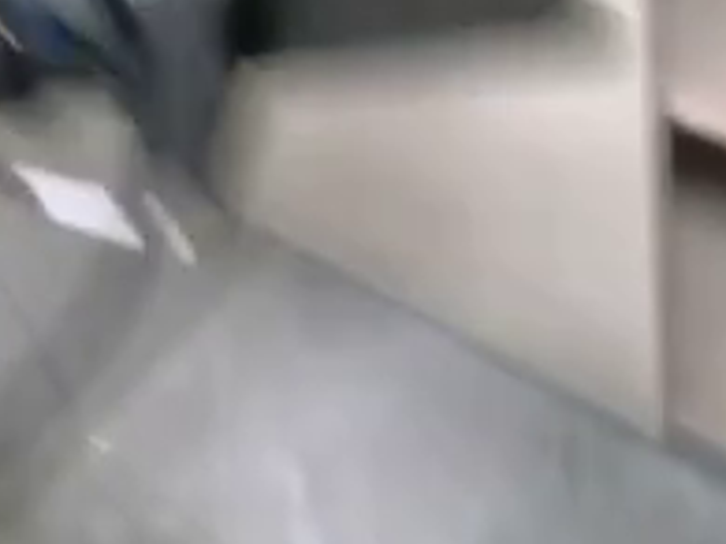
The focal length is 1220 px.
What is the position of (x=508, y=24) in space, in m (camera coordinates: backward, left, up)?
(-0.270, -0.030, 0.054)

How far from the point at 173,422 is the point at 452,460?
256 mm

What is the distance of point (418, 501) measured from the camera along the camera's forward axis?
1.006 m

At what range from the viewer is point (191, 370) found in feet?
3.706

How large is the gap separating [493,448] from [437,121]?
1.178 feet

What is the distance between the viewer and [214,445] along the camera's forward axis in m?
1.083

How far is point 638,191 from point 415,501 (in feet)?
1.369

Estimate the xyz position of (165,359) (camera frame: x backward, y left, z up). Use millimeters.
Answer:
(-1146, 187, -81)

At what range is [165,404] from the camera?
1.121 metres

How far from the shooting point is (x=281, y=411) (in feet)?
3.555

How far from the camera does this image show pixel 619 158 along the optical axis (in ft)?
2.166

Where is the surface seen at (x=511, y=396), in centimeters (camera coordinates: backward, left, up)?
(-103.4, -11.6, -10.0)

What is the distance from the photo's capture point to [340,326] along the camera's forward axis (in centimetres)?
110.9

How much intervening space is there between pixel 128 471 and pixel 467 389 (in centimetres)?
30.8

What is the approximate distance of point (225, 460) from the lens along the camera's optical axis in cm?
107.3

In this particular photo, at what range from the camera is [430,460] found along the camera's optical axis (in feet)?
3.360
